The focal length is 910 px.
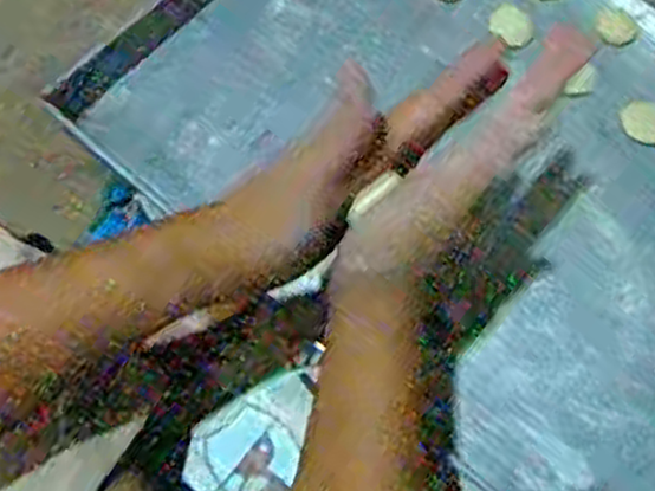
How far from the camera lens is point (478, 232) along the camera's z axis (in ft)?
2.260

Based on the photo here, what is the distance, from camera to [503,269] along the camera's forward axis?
26.66 inches

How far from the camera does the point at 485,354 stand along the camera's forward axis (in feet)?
2.155

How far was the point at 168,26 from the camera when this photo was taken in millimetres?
716

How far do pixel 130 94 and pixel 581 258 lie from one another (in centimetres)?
36.7

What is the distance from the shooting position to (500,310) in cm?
66.7

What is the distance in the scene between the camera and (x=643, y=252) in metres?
0.658

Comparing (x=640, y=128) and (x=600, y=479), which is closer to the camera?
(x=600, y=479)

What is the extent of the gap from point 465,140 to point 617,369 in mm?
210

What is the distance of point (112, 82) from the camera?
70.9cm

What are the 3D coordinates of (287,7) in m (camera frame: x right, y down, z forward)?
(-0.032, -0.196, 0.745)

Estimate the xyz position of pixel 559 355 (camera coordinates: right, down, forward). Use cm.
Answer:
(16.9, 8.0, 65.0)

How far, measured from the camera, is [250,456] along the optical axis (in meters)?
0.624

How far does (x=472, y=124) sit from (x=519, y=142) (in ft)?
0.131

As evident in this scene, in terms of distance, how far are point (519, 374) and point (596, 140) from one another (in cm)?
19.2

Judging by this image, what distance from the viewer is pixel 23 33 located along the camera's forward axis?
27.31 inches

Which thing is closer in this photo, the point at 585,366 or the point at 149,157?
the point at 585,366

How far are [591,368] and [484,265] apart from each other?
11.0cm

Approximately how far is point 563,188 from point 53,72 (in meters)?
0.396

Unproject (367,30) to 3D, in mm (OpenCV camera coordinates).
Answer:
(33, -179, 745)
